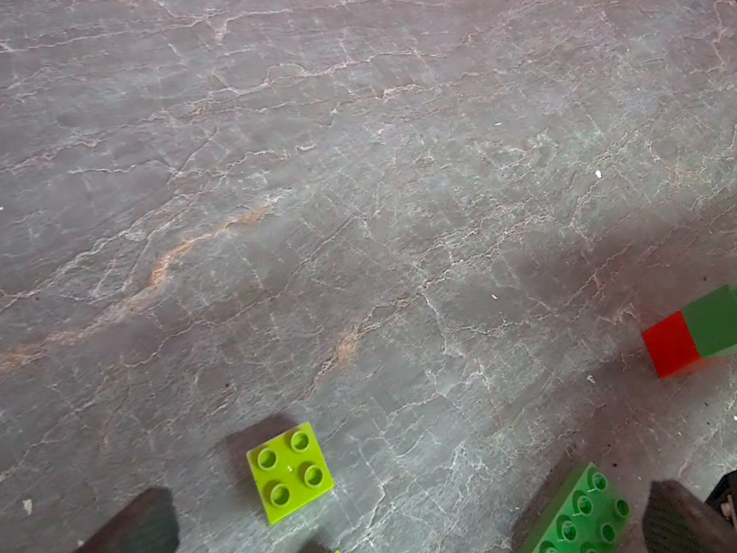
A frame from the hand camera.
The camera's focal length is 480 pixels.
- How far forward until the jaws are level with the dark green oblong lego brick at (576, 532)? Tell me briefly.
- The dark green oblong lego brick at (576, 532) is 93 mm ahead.
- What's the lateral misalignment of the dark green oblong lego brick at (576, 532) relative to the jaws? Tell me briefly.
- Maybe 85 mm to the right.
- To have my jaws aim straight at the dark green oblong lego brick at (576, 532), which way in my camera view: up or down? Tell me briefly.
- Down, in the image.
